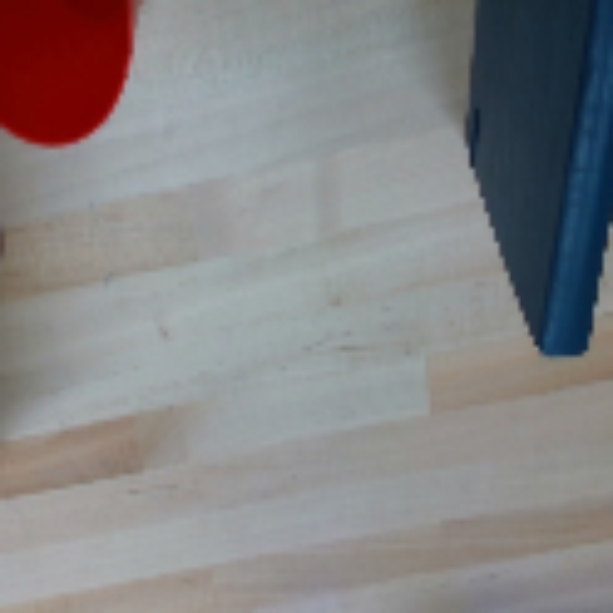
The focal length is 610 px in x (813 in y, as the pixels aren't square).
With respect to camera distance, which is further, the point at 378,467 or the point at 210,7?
the point at 378,467

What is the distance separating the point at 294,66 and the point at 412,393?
176mm

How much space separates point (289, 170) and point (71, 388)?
0.18 metres

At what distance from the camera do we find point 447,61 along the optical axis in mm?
322

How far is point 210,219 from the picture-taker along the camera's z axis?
0.35 metres

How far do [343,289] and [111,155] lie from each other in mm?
145

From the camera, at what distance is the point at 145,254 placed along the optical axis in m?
0.36

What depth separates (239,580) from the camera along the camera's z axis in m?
0.46

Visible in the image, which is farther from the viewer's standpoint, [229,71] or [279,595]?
[279,595]

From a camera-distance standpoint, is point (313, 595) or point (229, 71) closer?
point (229, 71)

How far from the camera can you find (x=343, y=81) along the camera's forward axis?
325 millimetres

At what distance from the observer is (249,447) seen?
41.2 cm

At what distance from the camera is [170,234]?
353mm

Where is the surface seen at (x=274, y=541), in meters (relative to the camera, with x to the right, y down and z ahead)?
(-0.023, 0.127, 0.444)

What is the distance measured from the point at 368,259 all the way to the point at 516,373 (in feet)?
0.38

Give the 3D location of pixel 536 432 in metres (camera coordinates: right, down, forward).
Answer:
(0.154, 0.063, 0.415)

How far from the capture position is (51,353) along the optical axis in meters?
0.38

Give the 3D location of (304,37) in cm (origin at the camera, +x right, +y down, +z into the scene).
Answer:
(-0.1, -10.4, 31.5)

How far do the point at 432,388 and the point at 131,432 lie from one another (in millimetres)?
199

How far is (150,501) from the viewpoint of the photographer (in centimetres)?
42.6

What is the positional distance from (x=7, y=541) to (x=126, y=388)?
0.444ft
